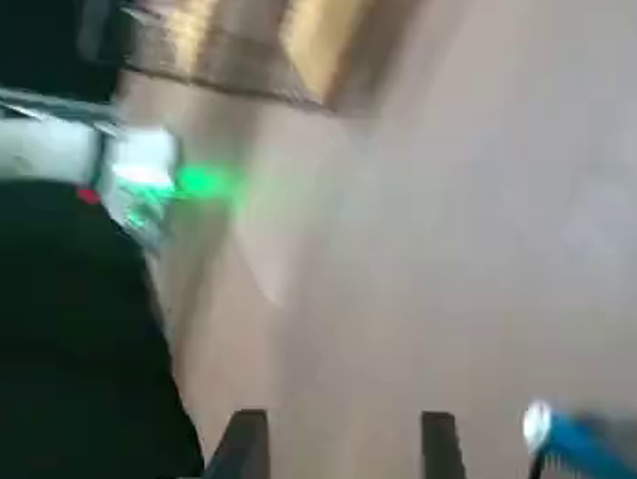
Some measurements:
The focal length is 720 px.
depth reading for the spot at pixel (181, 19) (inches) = 27.4
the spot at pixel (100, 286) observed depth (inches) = 51.7
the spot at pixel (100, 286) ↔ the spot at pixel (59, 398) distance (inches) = 10.7
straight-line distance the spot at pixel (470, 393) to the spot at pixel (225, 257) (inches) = 22.6
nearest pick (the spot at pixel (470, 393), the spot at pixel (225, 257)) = spot at pixel (470, 393)
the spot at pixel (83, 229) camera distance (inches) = 55.4
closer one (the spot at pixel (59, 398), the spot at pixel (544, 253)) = spot at pixel (544, 253)
